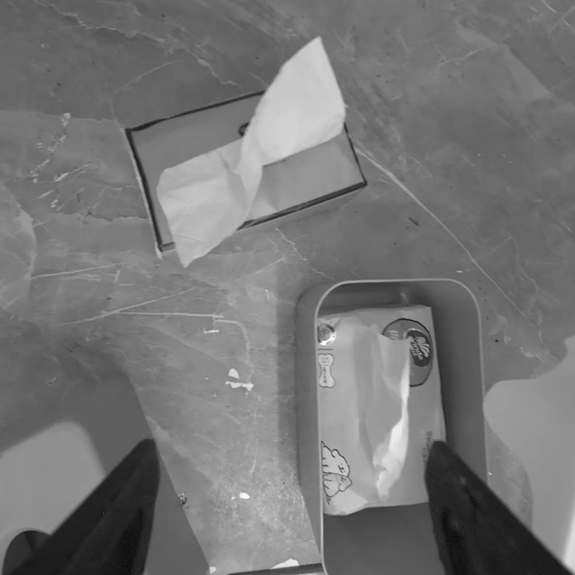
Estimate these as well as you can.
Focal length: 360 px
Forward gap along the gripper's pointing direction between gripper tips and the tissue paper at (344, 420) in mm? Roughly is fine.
About 117 mm along the axis.
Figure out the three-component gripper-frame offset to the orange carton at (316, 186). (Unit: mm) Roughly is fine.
Estimate: 21 mm to the right, 17 mm up and 182 mm forward.
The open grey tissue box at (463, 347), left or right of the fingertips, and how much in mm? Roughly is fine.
Maybe 132 mm to the right.
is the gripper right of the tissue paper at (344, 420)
no
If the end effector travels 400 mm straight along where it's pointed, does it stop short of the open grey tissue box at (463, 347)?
no
